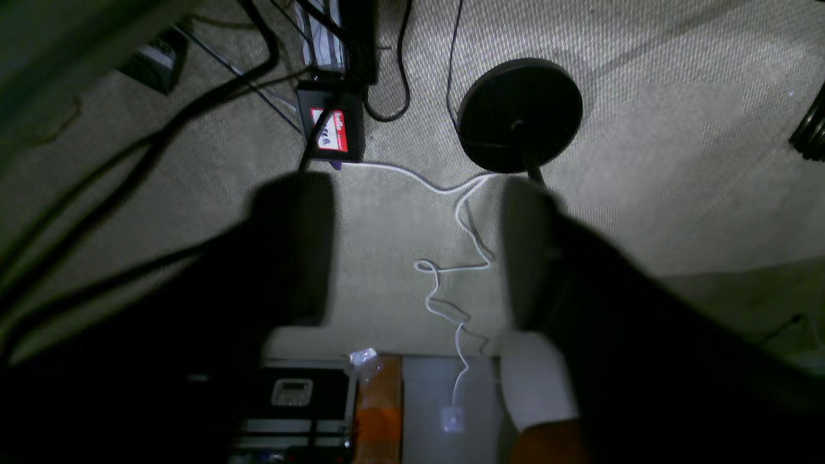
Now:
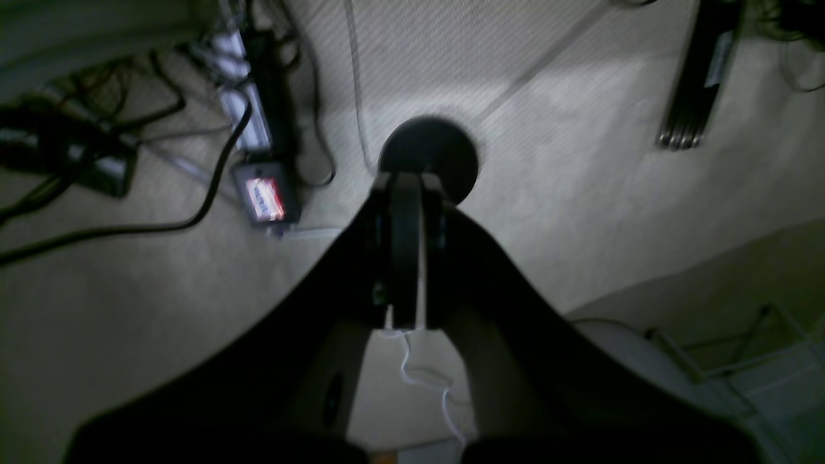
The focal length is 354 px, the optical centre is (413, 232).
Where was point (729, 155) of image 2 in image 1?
out of view
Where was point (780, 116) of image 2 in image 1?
out of view
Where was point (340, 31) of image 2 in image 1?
out of view
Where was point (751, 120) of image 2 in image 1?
out of view
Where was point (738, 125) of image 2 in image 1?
out of view
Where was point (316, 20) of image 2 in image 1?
out of view
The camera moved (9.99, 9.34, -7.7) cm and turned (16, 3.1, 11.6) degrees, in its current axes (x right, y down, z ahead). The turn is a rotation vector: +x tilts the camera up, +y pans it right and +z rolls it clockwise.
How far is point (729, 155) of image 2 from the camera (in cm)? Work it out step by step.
Same point in image 1: out of view, so can't triangulate
Depth ≈ 44.7 cm
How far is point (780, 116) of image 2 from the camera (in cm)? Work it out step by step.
Same point in image 1: out of view, so can't triangulate
Depth ≈ 42.8 cm
